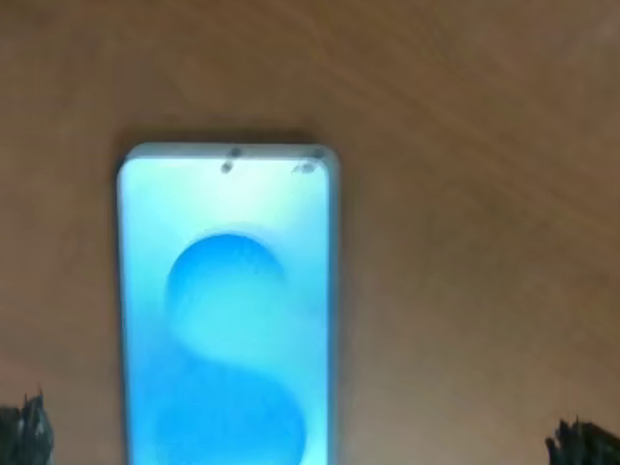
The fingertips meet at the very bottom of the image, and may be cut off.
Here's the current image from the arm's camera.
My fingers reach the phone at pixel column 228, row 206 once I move 29 millimeters left, 4 millimeters up and 108 millimeters forward.
